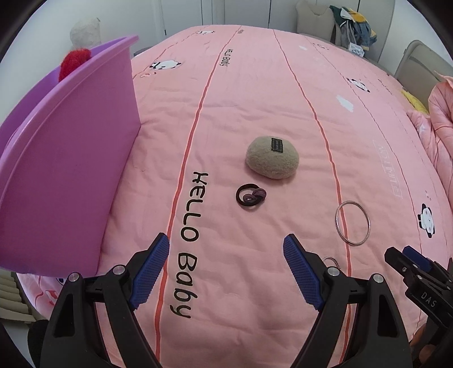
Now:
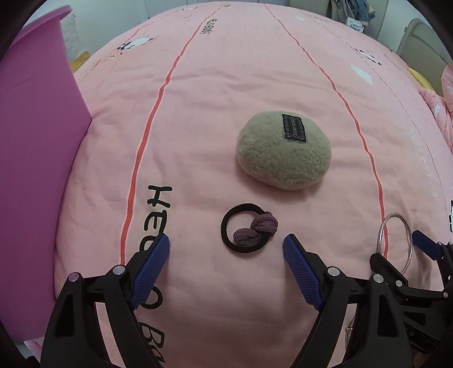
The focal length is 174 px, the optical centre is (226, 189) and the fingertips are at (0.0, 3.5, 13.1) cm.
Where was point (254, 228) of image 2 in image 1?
[254, 194]
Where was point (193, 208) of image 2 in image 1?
[220, 185]
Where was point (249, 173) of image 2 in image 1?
[252, 168]
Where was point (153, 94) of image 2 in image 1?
[191, 115]
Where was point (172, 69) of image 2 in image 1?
[202, 98]
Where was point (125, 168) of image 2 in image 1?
[176, 160]
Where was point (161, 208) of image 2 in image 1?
[201, 184]
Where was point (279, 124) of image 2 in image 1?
[269, 143]
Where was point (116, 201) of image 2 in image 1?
[170, 179]
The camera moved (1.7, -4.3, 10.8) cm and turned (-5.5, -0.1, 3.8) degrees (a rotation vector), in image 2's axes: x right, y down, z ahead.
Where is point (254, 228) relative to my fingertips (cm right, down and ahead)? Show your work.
Match in image 1: (254, 194)
Lens distortion: small
Corrected for the turn = (254, 194) rotated by (5.5, 0.1, -3.8) degrees = (254, 175)
Parallax in y = 175 - 228 = -53 px
Pixels from centre = 175 - 189 = -14 px
Depth = (focal length * move down - pixels from centre * move ahead) / parallax = (174 * (-4.3) - (-14) * 10.8) / (-53) = (-748.2 - (-151.2)) / (-53) = -597 / (-53) = 11.3 cm
Right of the camera = (x - centre x) * depth / focal length = (254 - 226) * 11.3 / 174 = 1.8 cm
Down from the camera = (y - centre y) * depth / focal length = (228 - 189) * 11.3 / 174 = 2.5 cm
From the fingertips = (right, down, depth) - fingertips = (1.8, 2.5, 11.3) - (0.0, 3.5, 13.1) = (1.8, -1.0, -1.8) cm
Between the fingers? maybe
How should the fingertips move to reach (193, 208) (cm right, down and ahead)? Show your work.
Match in image 1: (220, 185)
Lens distortion: small
Corrected for the turn = (220, 185) rotated by (5.5, 0.1, -3.8) degrees = (219, 169)
Parallax in y = 169 - 208 = -39 px
Pixels from centre = 169 - 189 = -20 px
Depth = (focal length * move down - pixels from centre * move ahead) / parallax = (174 * (-4.3) - (-20) * 10.8) / (-39) = (-748.2 - (-216)) / (-39) = -532.2 / (-39) = 13.6 cm
Right of the camera = (x - centre x) * depth / focal length = (193 - 226) * 13.6 / 174 = -2.6 cm
Down from the camera = (y - centre y) * depth / focal length = (208 - 189) * 13.6 / 174 = 1.5 cm
From the fingertips = (right, down, depth) - fingertips = (-2.6, 1.5, 13.6) - (0.0, 3.5, 13.1) = (-2.6, -2.0, 0.5) cm
Between the fingers? maybe
